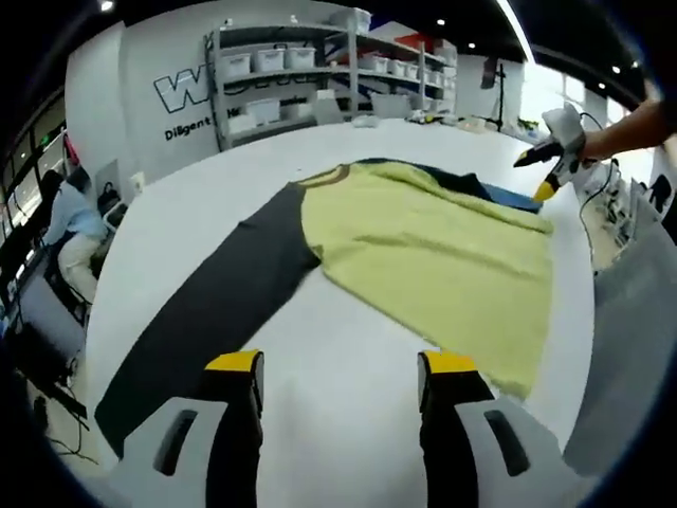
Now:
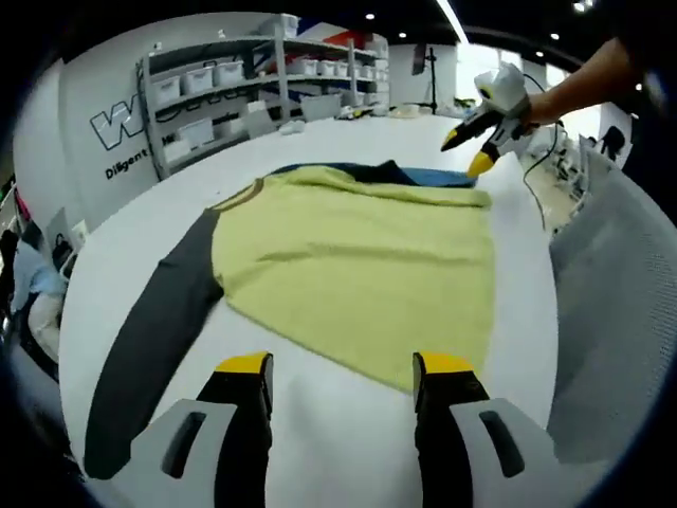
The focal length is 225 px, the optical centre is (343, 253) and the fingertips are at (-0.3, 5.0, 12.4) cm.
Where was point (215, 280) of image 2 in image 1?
[310, 250]
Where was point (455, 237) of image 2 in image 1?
[523, 254]
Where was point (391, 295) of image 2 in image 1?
[472, 293]
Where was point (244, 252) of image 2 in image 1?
[337, 229]
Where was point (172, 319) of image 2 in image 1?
[256, 278]
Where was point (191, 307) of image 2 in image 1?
[282, 270]
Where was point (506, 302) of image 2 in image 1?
[558, 319]
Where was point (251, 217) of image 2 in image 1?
[340, 199]
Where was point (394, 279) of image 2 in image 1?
[474, 280]
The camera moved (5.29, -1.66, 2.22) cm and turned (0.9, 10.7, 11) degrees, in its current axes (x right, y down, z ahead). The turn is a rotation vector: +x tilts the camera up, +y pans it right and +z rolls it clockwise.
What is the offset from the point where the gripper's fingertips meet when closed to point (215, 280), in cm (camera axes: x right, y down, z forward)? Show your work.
Same point in image 1: (310, 250)
Lens distortion: too large to triangulate
Depth ≈ 20.7 cm
Right of the camera ≈ -13.4 cm
Down from the camera ≈ 2.9 cm
Offset = (right, down, depth) - fingertips = (-13.4, 2.9, 20.7) - (-0.3, 5.0, 12.4) = (-13.1, -2.1, 8.3) cm
If I closed now, would that point be between the fingertips? no
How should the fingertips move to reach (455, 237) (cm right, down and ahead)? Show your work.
Same point in image 1: (523, 254)
Lens distortion: too large to triangulate
Depth ≈ 24.3 cm
Right of the camera ≈ 13.3 cm
Down from the camera ≈ -1.9 cm
Offset = (right, down, depth) - fingertips = (13.3, -1.9, 24.3) - (-0.3, 5.0, 12.4) = (13.6, -6.9, 11.9) cm
If I closed now, would that point be between the fingertips? no
